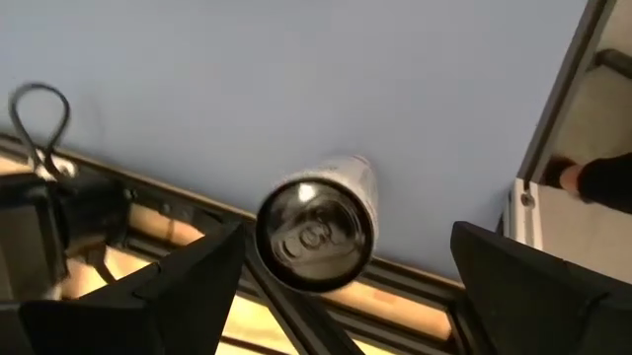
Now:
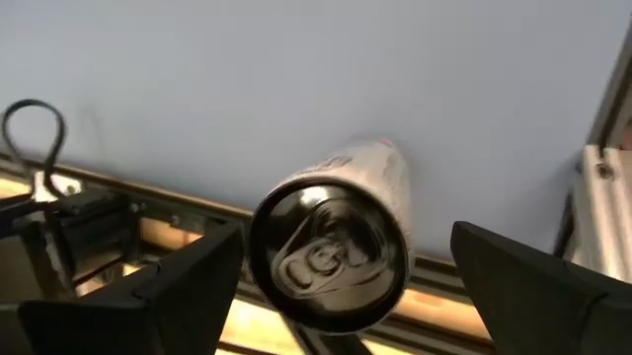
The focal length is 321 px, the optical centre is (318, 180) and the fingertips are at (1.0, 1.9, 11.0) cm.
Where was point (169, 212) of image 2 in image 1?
[160, 200]
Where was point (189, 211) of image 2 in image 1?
[178, 201]
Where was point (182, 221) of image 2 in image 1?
[172, 210]
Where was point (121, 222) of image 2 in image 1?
[114, 206]
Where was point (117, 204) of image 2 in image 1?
[111, 189]
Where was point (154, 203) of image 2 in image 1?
[146, 191]
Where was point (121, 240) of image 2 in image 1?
[111, 222]
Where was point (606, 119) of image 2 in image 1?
[531, 160]
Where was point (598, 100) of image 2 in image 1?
[529, 140]
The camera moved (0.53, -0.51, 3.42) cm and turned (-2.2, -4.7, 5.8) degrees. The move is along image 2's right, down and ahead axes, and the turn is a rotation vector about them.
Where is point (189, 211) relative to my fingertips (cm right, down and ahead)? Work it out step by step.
In image 1: (178, 201)
Lens distortion: small
With the camera's turn undone = (178, 201) rotated by (2.2, 4.7, -5.8) degrees = (211, 200)
Disparity in x = 211 − 189 = 22 px
Pixels from centre = 211 − 318 = -107 px
Depth = (focal length × move right − pixels from centre × move ahead) ÷ disparity = (321 × 0.53 − (-107) × 3.42) ÷ 22 = (170.13 − (-365.94)) ÷ 22 = 536.07 ÷ 22 = 24.4 cm
Right of the camera = (x − centre x) × depth ÷ focal length = (189 − 318) × 24.4 ÷ 321 = -9.8 cm
Down from the camera = (y − centre y) × depth ÷ focal length = (211 − 180) × 24.4 ÷ 321 = 2.4 cm
Offset = (right, down, depth) − fingertips = (-9.8, 2.4, 24.4) − (1.0, 1.9, 11.0) = (-10.8, 0.5, 13.4) cm
Would closing now pinch that exact spot? no
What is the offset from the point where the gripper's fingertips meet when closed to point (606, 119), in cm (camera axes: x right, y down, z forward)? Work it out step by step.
In image 1: (531, 160)
Lens distortion: small
With the camera's turn undone = (531, 160) rotated by (2.2, 4.7, -5.8) degrees = (568, 122)
Disparity in x = 568 − 606 = -38 px
Pixels from centre = 568 − 318 = 250 px
Depth = (focal length × move right − pixels from centre × move ahead) ÷ disparity = (321 × 0.53 − 250 × 3.42) ÷ (-38) = (170.13 − 855) ÷ (-38) = -684.87 ÷ (-38) = 18.0 cm
Right of the camera ≈ 16.4 cm
Down from the camera ≈ -3.5 cm
Offset = (right, down, depth) − fingertips = (16.4, -3.5, 18.0) − (1.0, 1.9, 11.0) = (15.4, -5.4, 7.0) cm
Would closing now pinch that exact spot? no
